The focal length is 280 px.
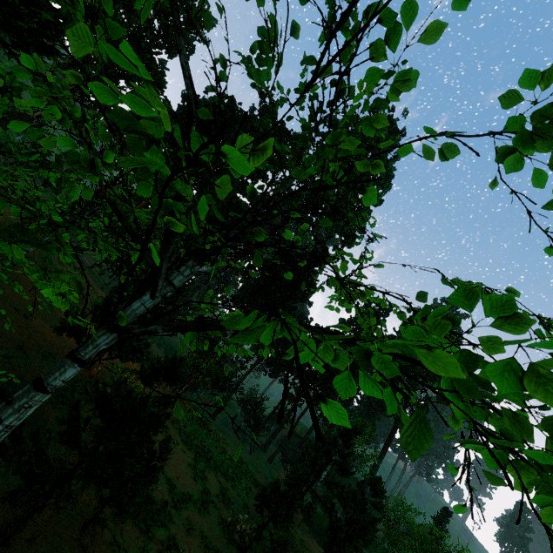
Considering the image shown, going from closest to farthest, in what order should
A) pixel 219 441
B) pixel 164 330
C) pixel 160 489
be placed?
pixel 164 330 < pixel 160 489 < pixel 219 441

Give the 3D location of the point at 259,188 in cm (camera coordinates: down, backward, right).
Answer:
(-187, -593, -37)

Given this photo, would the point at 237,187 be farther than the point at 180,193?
Yes

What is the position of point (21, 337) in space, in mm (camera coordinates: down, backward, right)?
(3416, -15585, -14288)

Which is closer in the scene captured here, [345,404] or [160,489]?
[160,489]

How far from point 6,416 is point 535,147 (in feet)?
25.1

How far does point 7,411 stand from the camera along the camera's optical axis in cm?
387

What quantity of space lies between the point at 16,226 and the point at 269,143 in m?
2.63

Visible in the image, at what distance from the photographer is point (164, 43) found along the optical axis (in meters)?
35.5

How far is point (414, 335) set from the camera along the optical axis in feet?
11.4

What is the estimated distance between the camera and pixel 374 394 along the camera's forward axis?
186 centimetres

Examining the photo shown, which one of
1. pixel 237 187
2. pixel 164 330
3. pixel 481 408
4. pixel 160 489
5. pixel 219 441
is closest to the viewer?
pixel 481 408

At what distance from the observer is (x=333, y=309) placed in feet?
36.4

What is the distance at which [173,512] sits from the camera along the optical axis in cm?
1473

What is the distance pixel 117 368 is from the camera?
23704mm

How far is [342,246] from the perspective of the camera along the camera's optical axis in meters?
43.5

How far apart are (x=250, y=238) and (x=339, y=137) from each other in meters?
2.36

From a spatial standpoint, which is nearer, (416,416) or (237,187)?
(416,416)

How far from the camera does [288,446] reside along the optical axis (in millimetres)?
64314

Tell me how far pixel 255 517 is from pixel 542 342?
97.2 feet

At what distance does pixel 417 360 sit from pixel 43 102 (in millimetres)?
6848

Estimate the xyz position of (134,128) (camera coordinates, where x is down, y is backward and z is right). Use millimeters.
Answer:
(-1666, -3137, -1597)

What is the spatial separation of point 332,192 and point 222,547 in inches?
1320
